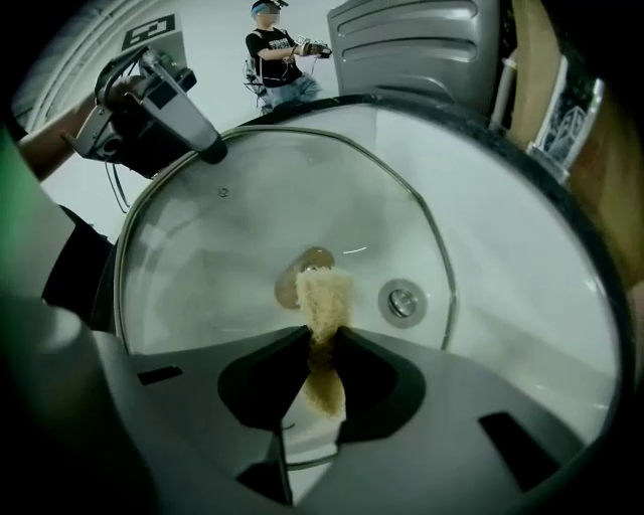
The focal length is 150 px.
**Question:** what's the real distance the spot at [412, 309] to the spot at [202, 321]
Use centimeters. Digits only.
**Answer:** 23

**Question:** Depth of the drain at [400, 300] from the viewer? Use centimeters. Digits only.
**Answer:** 16

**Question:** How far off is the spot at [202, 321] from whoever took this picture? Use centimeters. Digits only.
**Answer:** 13

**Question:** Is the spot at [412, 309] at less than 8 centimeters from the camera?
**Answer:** no

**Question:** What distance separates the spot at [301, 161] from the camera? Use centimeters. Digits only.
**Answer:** 19

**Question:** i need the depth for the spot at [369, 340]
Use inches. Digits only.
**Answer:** 3

